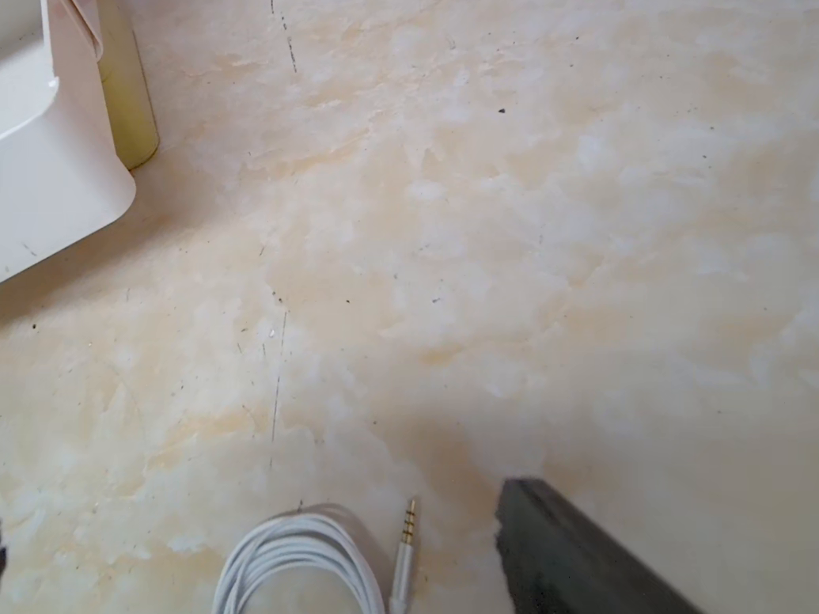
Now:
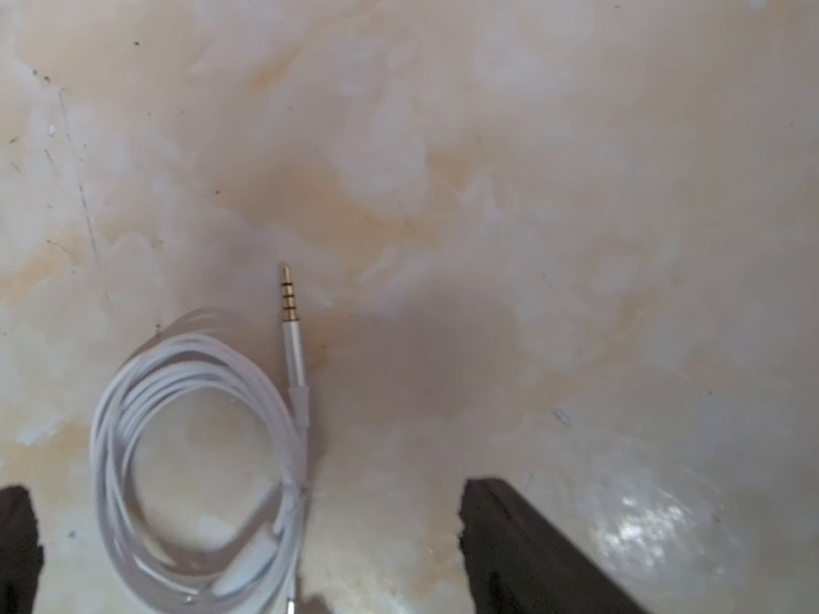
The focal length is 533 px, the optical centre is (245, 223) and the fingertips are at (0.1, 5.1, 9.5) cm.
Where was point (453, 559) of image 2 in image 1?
out of view
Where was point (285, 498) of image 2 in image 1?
out of view
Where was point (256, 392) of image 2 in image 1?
[365, 590]
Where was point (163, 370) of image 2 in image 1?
[296, 538]
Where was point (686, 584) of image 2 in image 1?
out of view
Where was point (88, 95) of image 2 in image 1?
[304, 321]
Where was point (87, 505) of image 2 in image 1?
out of view
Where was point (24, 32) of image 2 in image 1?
[276, 266]
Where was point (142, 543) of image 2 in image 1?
out of view
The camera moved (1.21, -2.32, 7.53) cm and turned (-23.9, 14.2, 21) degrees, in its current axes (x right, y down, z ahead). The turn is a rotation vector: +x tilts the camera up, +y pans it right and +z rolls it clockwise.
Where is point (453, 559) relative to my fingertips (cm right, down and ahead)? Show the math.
Match in image 1: out of view, so can't triangulate
Estimated depth: about 13.2 cm
Right of the camera: about 5.1 cm
Down from the camera: about 7.8 cm
Offset = (right, down, depth) - fingertips = (5.1, 7.8, 13.2) - (0.1, 5.1, 9.5) = (5.0, 2.7, 3.7) cm
Between the fingers? no
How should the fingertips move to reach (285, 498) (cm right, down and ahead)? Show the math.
Match in image 1: out of view, so can't triangulate
Estimated depth: about 13.4 cm
Right of the camera: about 1.0 cm
Down from the camera: about 6.5 cm
Offset = (right, down, depth) - fingertips = (1.0, 6.5, 13.4) - (0.1, 5.1, 9.5) = (0.9, 1.4, 3.9) cm
Between the fingers? no
